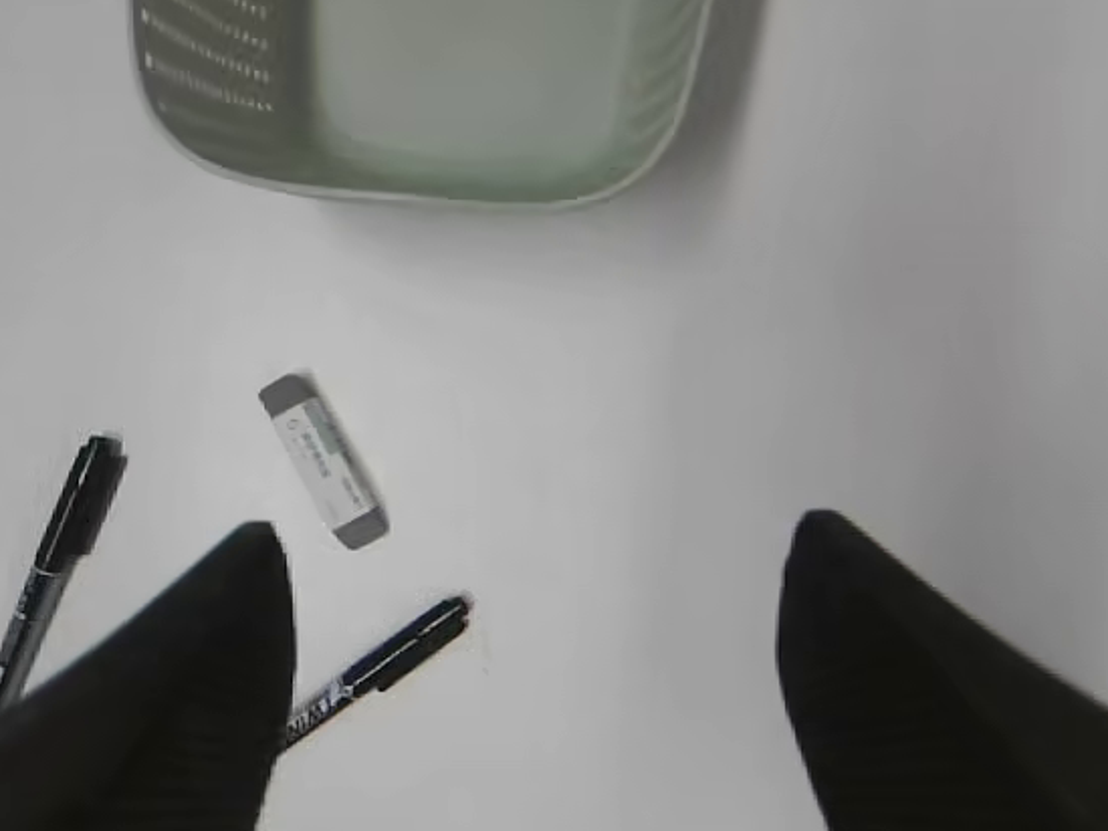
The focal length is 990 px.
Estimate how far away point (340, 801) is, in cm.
35.9
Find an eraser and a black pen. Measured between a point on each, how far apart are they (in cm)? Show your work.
Eraser: at (350, 507), depth ≈ 34.0 cm
Black pen: at (97, 466), depth ≈ 34.1 cm
Difference in the image plane ≈ 8.7 cm
Depth difference = 34.1 − 34.0 = 0.1 cm
Straight-line distance = √(difference in the image plane² + depth difference²) = √(8.7² + 0.1²) = 8.7 cm
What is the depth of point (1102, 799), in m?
0.066
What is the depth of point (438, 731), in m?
0.356
